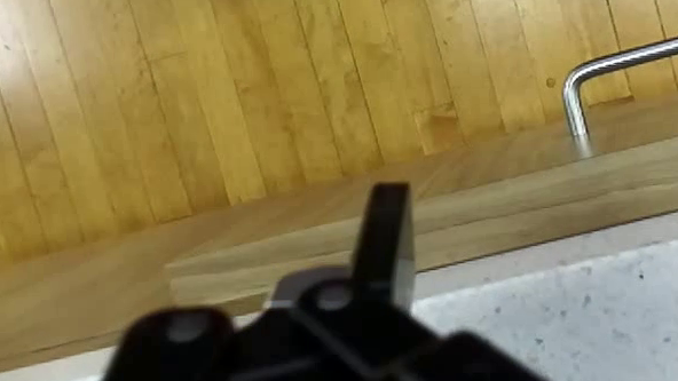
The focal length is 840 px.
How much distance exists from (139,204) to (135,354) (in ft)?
4.03

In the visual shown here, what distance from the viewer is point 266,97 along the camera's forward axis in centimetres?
118.2

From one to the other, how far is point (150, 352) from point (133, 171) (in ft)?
4.02

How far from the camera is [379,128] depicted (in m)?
1.14

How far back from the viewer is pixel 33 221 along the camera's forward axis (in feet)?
4.50

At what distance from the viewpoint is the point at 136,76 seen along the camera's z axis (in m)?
1.27

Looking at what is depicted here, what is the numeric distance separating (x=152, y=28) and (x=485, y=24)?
1.569 ft

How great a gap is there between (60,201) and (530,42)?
74.9 cm

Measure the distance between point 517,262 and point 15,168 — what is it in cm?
122.2

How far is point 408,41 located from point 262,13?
20.9cm

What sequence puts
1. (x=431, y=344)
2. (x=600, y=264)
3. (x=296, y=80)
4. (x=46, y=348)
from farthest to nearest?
(x=296, y=80), (x=46, y=348), (x=600, y=264), (x=431, y=344)

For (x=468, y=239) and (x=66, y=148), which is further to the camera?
(x=66, y=148)

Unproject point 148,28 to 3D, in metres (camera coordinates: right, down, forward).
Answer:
(-0.265, -0.232, 1.238)

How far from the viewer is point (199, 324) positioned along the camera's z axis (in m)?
0.12

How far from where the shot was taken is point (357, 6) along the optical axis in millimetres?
1115

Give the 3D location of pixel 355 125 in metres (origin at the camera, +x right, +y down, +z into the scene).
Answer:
(0.024, -0.089, 1.148)

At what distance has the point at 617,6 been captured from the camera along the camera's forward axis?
1004 mm

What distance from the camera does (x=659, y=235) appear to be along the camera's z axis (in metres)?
0.25

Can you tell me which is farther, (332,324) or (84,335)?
(84,335)

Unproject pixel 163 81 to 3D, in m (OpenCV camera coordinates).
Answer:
(-0.244, -0.156, 1.238)

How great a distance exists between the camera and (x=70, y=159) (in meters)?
1.33

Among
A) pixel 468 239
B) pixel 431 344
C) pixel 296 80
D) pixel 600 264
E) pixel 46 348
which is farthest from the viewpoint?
pixel 296 80

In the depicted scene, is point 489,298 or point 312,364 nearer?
point 312,364
